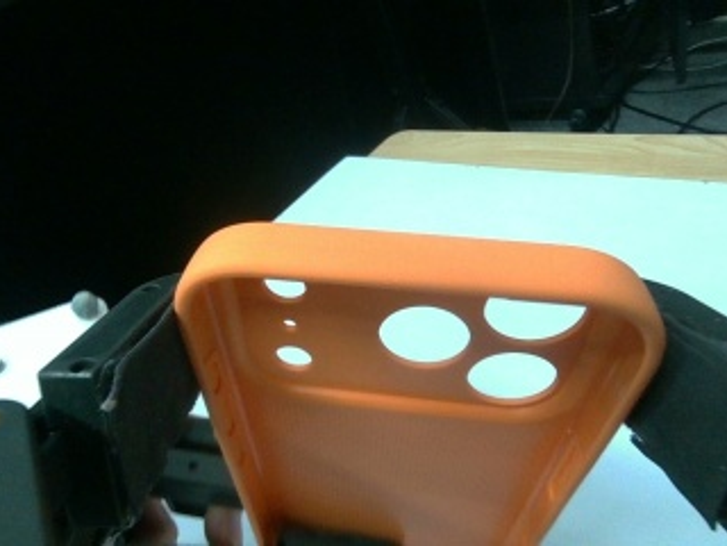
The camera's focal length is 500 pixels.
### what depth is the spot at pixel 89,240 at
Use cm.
96.1 cm

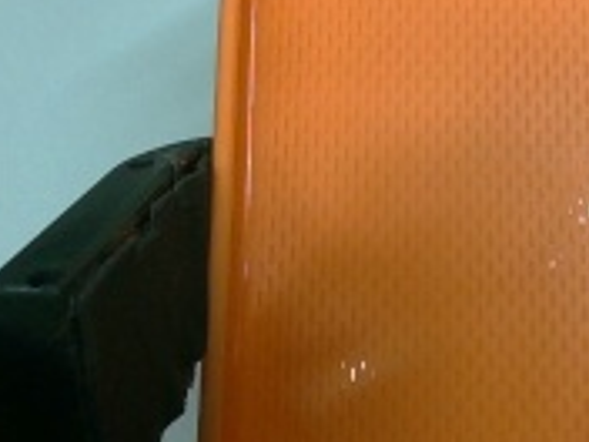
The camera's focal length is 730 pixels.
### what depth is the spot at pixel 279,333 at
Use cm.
9.0 cm

